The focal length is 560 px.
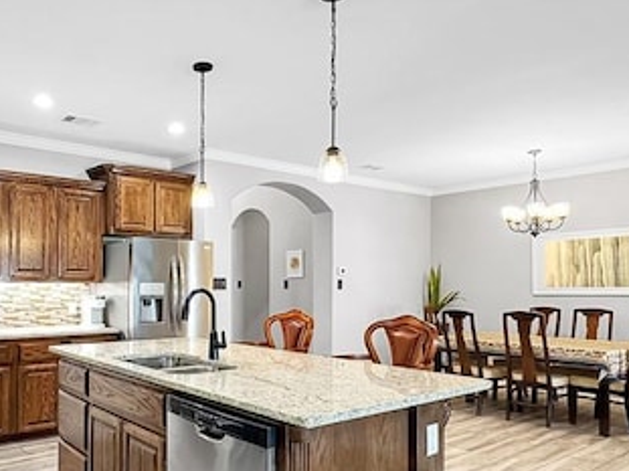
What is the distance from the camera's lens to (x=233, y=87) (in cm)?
396

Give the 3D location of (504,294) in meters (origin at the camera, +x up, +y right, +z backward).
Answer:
(-0.77, 2.25, -7.64)

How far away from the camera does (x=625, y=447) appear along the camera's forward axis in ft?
16.2

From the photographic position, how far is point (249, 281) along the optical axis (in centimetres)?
912

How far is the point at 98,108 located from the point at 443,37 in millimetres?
2442

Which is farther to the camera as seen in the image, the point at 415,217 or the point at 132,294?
the point at 415,217

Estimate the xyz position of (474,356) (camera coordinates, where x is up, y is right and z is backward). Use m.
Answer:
(-1.28, 1.56, -6.21)

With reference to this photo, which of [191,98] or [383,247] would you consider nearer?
[191,98]

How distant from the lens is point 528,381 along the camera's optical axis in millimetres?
5654

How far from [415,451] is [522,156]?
16.4 feet

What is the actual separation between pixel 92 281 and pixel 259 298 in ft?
13.6

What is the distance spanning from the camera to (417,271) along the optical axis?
8132 millimetres

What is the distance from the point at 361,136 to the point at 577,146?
87.4 inches

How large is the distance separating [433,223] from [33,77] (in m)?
6.04

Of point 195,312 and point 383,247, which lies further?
point 383,247

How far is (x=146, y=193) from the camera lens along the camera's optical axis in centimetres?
519

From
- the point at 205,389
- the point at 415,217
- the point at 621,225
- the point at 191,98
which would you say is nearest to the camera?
the point at 205,389

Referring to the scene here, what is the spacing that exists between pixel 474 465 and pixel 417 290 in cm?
403

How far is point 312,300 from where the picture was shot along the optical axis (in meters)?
7.32

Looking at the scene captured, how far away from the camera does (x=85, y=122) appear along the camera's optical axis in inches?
175

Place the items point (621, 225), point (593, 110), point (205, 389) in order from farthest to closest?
point (621, 225), point (593, 110), point (205, 389)

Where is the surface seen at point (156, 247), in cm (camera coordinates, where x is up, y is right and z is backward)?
(-11, -147, -498)

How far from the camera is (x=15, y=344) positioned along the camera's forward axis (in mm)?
4059
